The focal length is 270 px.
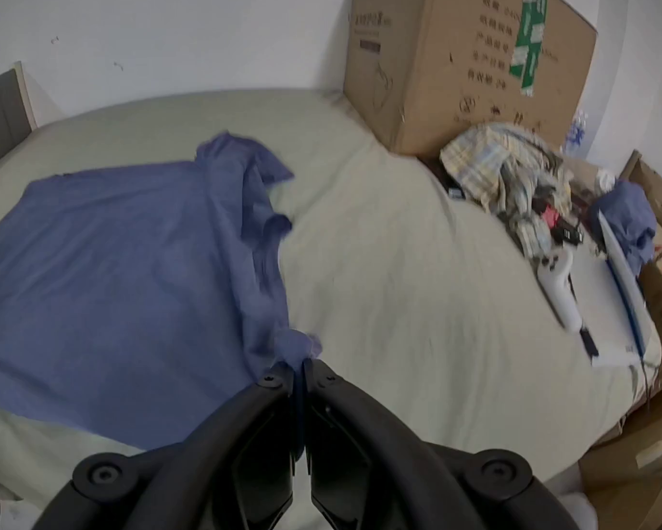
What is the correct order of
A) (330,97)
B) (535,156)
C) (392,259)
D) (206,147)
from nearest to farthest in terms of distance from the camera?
1. (392,259)
2. (206,147)
3. (535,156)
4. (330,97)

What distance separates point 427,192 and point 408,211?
0.08 meters

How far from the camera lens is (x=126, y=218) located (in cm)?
30.7

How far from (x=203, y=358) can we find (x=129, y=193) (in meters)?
0.31

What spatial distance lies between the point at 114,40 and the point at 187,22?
32.5 centimetres

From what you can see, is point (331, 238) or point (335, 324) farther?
point (331, 238)

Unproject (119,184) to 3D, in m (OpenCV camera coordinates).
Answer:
(-0.354, -0.130, 0.353)

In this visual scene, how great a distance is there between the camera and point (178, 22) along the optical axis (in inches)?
24.10

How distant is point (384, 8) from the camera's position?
0.46 m

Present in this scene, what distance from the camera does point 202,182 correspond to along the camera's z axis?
0.37m

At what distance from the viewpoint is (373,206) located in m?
0.39

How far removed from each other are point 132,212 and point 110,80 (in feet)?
3.20

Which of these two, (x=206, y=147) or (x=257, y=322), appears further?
(x=206, y=147)

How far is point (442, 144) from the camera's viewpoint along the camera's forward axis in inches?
21.00

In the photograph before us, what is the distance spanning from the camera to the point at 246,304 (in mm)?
244

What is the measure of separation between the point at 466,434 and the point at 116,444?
0.954 ft

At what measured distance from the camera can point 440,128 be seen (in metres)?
0.51

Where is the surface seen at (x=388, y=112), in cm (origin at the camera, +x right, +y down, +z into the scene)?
(13.5, -33.7, 54.2)

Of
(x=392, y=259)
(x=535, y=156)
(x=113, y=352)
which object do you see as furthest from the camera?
(x=535, y=156)

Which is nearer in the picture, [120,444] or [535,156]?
[120,444]

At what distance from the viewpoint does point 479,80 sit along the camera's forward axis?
421mm

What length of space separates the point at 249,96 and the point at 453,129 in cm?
65.4

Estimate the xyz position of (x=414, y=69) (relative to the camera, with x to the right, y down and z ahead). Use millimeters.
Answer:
(167, -361, 413)
